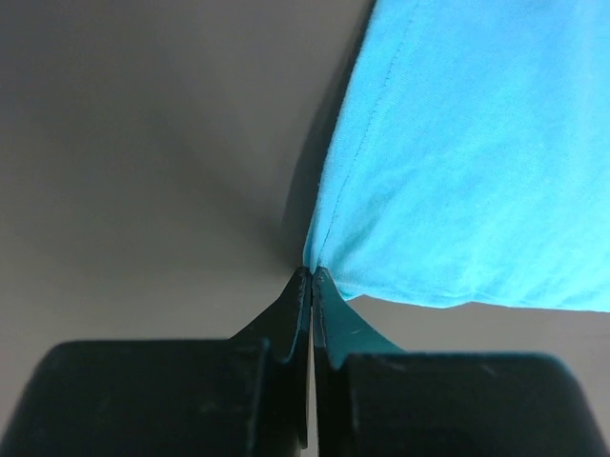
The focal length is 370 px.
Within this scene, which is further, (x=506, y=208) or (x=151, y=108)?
(x=506, y=208)

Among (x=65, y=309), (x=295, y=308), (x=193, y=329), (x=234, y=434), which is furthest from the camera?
(x=193, y=329)

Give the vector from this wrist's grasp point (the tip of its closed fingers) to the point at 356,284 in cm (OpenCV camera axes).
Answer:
(1.9, 0.4, 1.0)

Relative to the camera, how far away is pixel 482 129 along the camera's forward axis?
136 mm

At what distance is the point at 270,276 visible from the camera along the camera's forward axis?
15.3 cm

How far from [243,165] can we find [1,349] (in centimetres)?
12.1

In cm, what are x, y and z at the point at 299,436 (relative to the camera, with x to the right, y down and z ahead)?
(-0.2, 4.3, 7.7)

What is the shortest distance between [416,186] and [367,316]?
7.1cm

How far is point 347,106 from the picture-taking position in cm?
11.9

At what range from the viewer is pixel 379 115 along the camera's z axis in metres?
0.124

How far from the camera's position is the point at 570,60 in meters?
0.128

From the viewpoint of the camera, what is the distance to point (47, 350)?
15.0 centimetres

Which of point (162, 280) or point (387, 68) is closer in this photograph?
point (387, 68)

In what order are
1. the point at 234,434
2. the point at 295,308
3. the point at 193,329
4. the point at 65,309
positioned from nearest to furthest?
the point at 234,434 < the point at 295,308 < the point at 65,309 < the point at 193,329

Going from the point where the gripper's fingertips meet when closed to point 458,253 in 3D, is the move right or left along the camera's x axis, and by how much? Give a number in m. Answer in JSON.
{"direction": "right", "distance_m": 0.064}

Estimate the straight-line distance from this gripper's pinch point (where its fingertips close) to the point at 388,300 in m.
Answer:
0.042

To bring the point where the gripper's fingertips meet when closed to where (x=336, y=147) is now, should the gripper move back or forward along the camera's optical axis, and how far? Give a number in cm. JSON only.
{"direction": "back", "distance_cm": 2.4}

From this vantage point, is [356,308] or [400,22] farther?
[356,308]

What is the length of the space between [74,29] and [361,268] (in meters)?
0.122

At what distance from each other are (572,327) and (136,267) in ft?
0.825

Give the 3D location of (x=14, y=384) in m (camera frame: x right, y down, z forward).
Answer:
(-0.124, 0.065, 0.155)

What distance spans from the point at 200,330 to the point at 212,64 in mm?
109

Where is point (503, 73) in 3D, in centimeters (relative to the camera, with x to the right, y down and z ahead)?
(6.6, -5.3, 12.6)

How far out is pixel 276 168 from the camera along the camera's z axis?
0.418 ft

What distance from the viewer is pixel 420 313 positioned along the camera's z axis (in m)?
0.187

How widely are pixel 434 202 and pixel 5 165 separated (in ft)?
0.472

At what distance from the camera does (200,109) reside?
0.111 m
